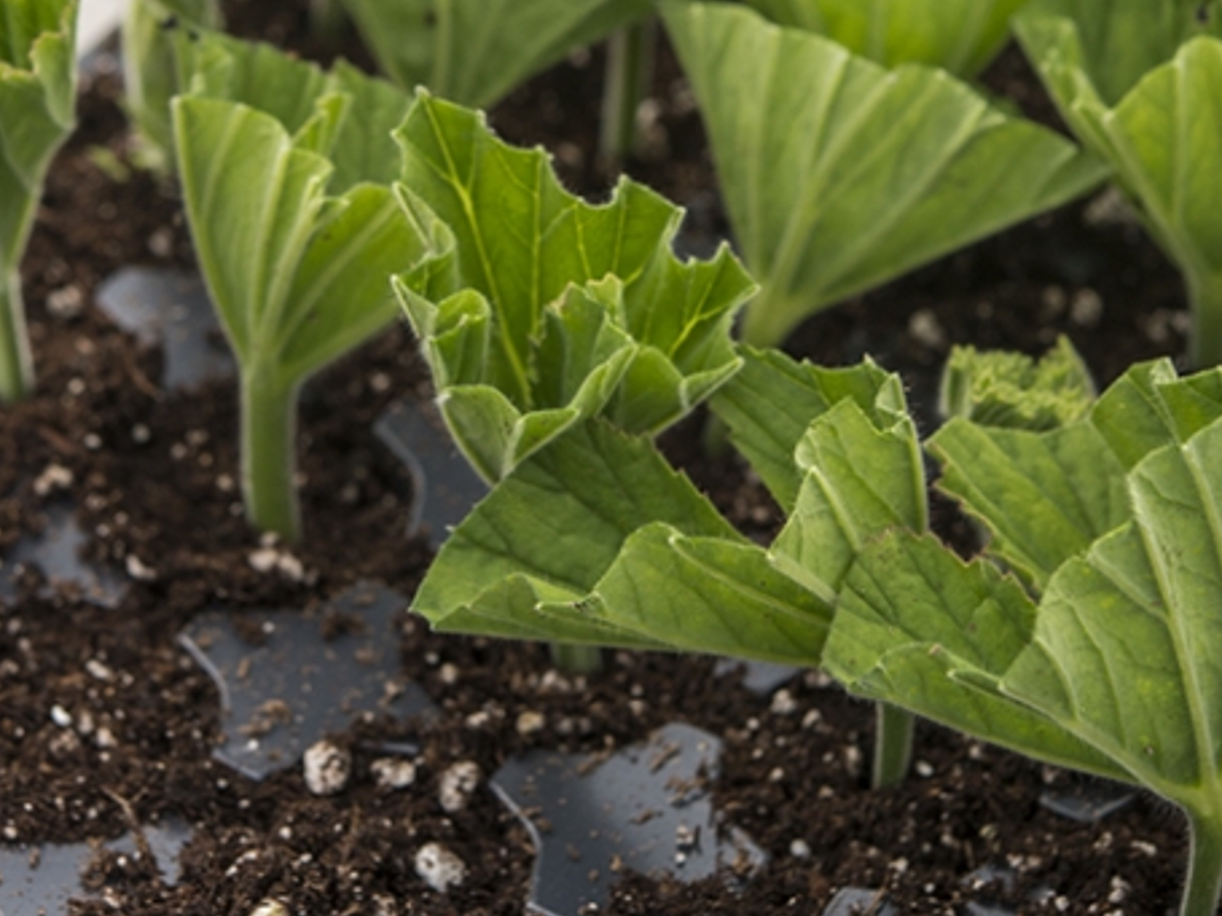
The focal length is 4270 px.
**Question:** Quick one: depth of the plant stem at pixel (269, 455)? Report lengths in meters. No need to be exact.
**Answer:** 0.47

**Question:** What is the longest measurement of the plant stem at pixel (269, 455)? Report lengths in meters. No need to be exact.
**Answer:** 0.02

